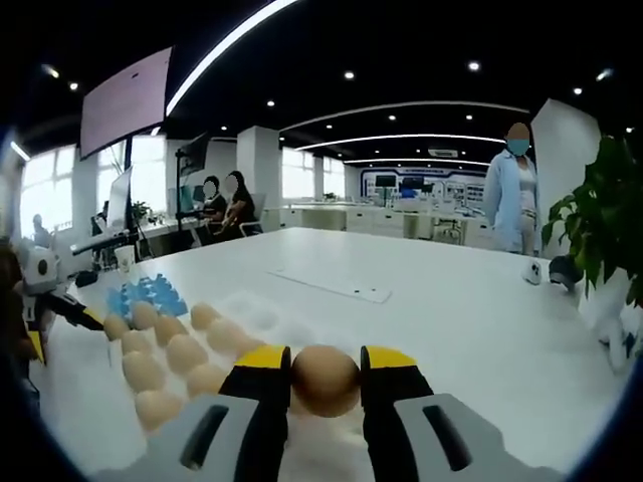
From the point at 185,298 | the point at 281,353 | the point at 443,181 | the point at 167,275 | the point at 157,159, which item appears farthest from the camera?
the point at 443,181

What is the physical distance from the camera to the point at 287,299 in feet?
1.21

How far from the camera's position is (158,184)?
3.30 m

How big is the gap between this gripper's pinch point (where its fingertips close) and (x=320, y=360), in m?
0.04

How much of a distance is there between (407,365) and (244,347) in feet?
0.47

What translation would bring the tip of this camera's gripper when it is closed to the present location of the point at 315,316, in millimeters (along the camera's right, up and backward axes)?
(-25, -48, -184)

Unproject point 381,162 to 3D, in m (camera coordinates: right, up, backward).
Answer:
(1.830, 2.810, -6.284)

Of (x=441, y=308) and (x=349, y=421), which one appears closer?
(x=349, y=421)

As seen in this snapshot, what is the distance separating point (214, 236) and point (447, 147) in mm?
6254

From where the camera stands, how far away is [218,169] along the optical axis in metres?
4.48

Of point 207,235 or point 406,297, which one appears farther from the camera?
point 207,235

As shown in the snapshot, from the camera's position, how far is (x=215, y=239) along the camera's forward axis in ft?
6.99

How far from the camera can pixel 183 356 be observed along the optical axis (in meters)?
0.14

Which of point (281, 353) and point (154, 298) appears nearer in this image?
point (281, 353)

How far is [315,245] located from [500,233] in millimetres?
1194

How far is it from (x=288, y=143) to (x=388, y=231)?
4419 millimetres

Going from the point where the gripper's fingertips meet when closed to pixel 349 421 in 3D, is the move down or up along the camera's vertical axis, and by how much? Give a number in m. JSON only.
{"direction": "down", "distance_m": 0.065}

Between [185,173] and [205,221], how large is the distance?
0.65 metres

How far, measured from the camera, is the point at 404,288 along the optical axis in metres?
0.41

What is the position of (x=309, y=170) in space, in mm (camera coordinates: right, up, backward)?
(-452, 2428, -6208)

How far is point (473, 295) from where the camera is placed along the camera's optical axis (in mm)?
343

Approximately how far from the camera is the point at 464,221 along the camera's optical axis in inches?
85.69

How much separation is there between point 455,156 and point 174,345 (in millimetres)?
6954

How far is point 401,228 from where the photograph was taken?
2.47 metres

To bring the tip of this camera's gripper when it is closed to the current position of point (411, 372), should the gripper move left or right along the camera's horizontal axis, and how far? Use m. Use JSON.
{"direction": "right", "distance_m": 0.025}

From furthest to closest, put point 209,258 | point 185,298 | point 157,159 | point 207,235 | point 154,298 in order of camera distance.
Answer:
1. point 157,159
2. point 207,235
3. point 209,258
4. point 185,298
5. point 154,298

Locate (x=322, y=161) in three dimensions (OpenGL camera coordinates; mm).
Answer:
(-82, 2717, -6163)
